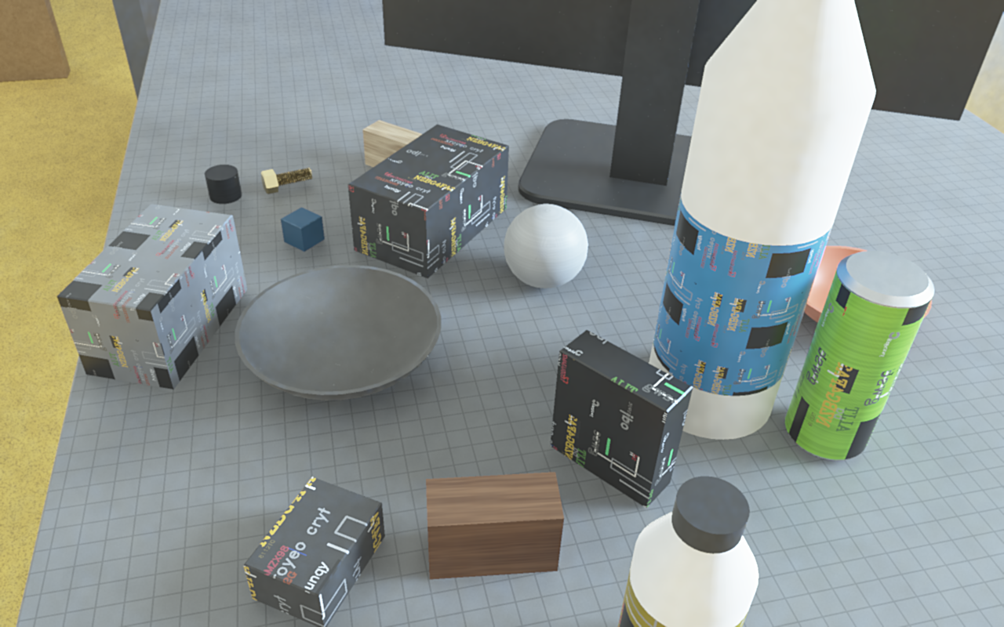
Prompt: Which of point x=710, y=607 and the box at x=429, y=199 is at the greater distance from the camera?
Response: the box at x=429, y=199

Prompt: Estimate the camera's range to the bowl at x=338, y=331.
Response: 0.625 m

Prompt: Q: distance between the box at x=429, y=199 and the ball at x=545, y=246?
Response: 0.100 m

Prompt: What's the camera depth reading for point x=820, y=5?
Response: 0.403 m

